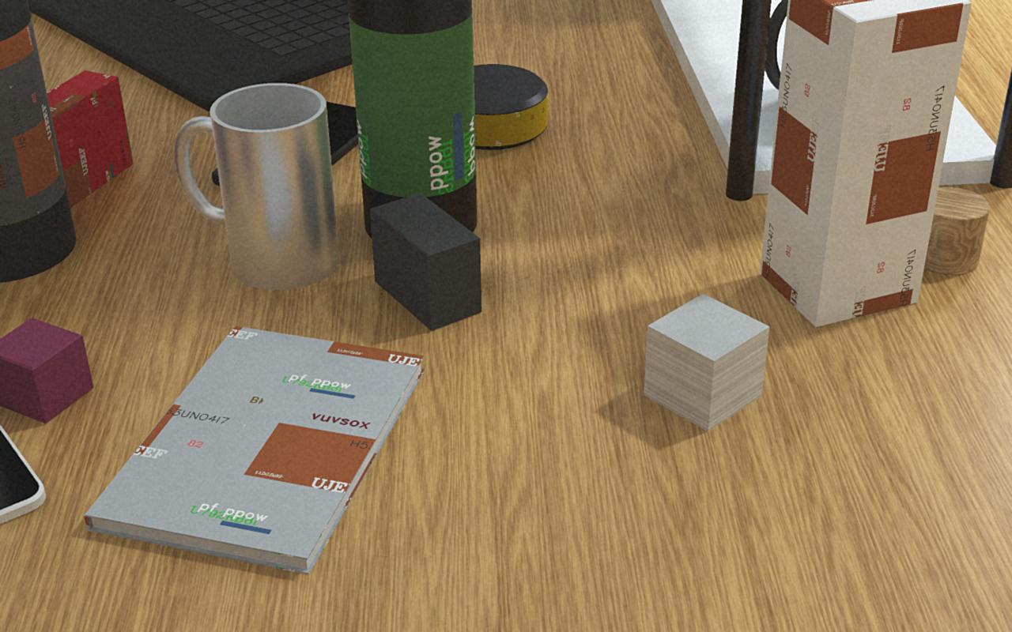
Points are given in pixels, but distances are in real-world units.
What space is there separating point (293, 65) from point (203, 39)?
4.02 inches

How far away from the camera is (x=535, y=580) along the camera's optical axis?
2.183 ft

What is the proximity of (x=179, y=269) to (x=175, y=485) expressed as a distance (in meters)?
0.230

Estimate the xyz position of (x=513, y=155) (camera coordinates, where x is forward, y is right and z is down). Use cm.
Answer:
(103.4, 0.6, -11.8)

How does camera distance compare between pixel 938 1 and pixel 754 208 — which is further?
pixel 754 208

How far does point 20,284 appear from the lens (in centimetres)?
89.0

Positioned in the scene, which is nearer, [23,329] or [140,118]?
[23,329]

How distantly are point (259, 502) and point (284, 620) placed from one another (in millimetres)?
74

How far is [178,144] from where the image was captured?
884mm

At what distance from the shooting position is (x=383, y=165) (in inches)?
35.10

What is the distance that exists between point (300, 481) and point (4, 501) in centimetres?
14.7

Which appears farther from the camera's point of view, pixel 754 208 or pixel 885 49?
pixel 754 208

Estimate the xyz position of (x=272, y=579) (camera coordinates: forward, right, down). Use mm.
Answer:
(668, -111, 125)

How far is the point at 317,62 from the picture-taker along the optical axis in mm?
1150

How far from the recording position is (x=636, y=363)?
81.2 cm

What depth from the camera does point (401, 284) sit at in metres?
0.855

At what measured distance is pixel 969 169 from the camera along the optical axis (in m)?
0.984
